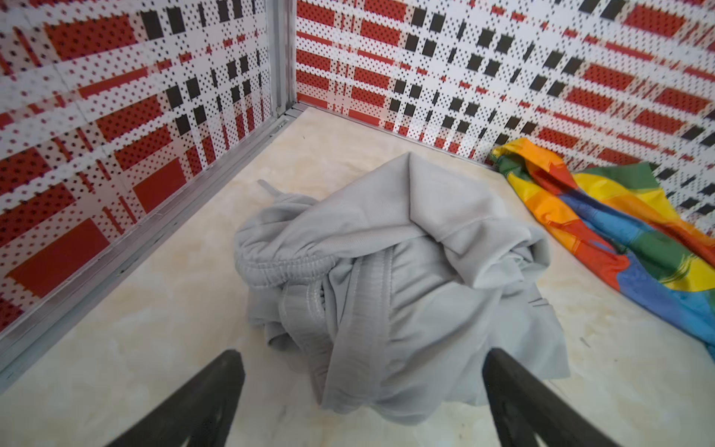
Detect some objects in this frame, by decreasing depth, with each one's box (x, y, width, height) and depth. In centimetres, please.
1. rainbow striped cloth: [489, 138, 226, 220], 37.3 cm
2. gray cloth garment: [234, 153, 335, 271], 18.3 cm

